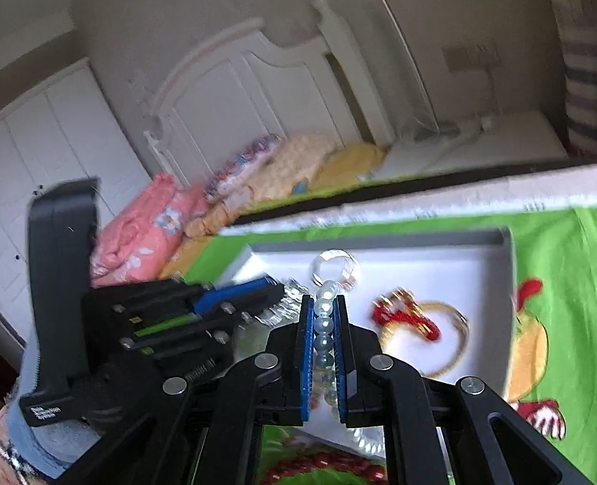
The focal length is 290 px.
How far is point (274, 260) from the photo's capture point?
349 millimetres

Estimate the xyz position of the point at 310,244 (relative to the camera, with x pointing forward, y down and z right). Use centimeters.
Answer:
(30.6, 0.2, 1.2)

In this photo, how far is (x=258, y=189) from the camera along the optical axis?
91.7 cm

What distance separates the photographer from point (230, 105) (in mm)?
1220

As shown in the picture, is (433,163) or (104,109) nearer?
(433,163)

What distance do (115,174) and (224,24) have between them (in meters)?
1.556

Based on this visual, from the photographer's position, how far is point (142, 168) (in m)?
2.123

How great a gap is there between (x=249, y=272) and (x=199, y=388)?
0.930 ft

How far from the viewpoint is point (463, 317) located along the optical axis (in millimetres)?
169

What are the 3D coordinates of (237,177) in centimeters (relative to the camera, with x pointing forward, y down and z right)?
(97.1, -22.0, -21.2)

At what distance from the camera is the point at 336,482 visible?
13.1 cm

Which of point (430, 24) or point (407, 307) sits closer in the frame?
point (407, 307)

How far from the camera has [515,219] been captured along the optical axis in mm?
213

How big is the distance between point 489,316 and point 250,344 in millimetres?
189

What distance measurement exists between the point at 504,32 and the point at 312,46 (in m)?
0.648

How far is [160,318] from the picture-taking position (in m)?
0.171

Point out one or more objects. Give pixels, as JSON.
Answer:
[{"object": "pearl strand", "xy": [325, 323]}]

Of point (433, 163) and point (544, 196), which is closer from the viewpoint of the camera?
point (544, 196)
